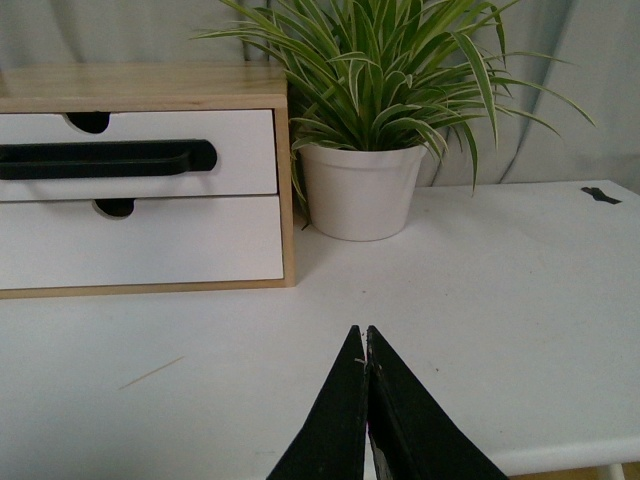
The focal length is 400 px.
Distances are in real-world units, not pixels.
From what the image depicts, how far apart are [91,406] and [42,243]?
0.606 ft

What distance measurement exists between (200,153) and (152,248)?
0.126m

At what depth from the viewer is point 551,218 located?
60.4 centimetres

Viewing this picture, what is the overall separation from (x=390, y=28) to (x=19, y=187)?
40.6 cm

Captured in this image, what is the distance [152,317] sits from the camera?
16.18 inches

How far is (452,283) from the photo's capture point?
46.3 centimetres

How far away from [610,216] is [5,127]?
767mm

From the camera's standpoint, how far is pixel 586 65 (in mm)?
604

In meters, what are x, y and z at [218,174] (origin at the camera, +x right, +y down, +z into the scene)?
(-0.095, -0.066, 0.373)

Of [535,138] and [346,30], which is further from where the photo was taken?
[535,138]

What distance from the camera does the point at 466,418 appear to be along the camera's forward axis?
30.9cm

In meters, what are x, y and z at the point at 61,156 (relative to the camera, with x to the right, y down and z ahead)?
(-0.225, -0.077, 0.342)

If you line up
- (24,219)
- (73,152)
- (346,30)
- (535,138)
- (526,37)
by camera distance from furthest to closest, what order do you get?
(535,138)
(526,37)
(346,30)
(24,219)
(73,152)

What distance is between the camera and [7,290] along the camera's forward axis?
17.00 inches

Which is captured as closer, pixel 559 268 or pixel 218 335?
pixel 218 335

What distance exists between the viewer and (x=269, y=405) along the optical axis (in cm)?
32.1

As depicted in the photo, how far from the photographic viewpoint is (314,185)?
52.2 centimetres

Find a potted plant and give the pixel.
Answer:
[380,111]
